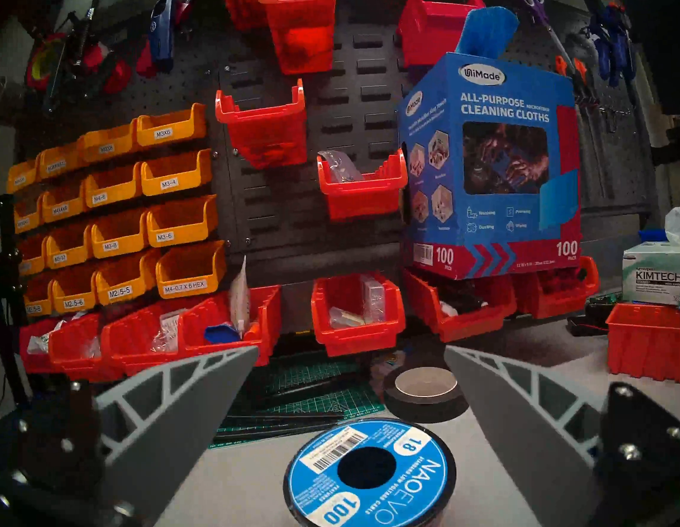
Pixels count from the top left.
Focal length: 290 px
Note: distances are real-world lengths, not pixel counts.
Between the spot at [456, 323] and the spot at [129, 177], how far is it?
approx. 21.0 in

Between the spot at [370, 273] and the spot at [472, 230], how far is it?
approx. 7.7 in

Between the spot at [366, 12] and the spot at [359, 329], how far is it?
approx. 21.8 in

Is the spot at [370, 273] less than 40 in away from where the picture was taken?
yes

